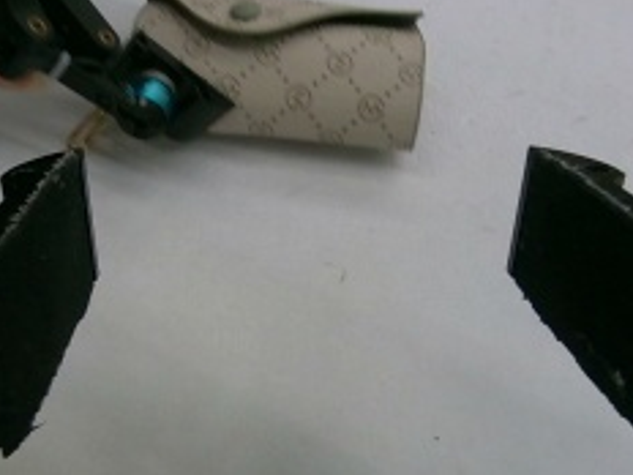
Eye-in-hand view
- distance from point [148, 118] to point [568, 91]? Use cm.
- 17.8cm.
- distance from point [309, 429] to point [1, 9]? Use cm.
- 13.9cm.
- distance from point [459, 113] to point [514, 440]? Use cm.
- 13.5cm.
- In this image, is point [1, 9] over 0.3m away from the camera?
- No.
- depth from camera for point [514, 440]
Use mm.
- 153mm.
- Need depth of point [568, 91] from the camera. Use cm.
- 26.1cm.
